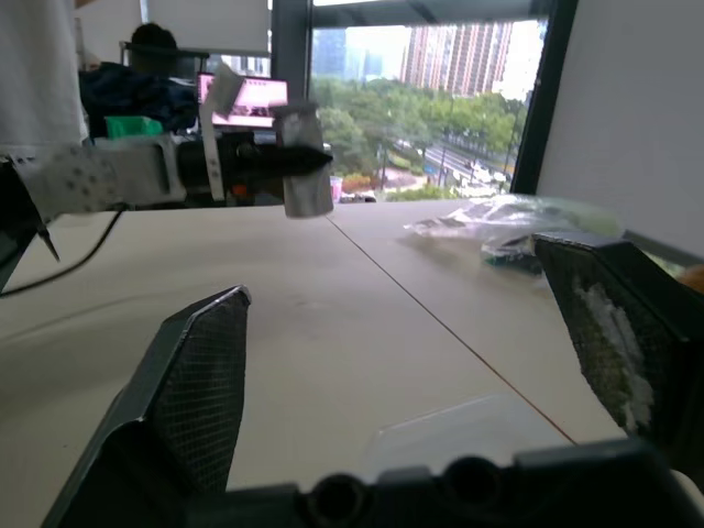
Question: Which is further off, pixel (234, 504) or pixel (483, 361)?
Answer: Comparing how far pixel (234, 504) and pixel (483, 361) are from the camera, the farther is pixel (483, 361).

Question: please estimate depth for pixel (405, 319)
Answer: In this image, the depth of pixel (405, 319) is roughly 430 mm.

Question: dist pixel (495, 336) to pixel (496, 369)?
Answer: Pixel (496, 369) lies at a distance from pixel (495, 336) of about 60 mm.

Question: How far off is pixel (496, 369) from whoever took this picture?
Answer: The camera is separated from pixel (496, 369) by 367 mm.

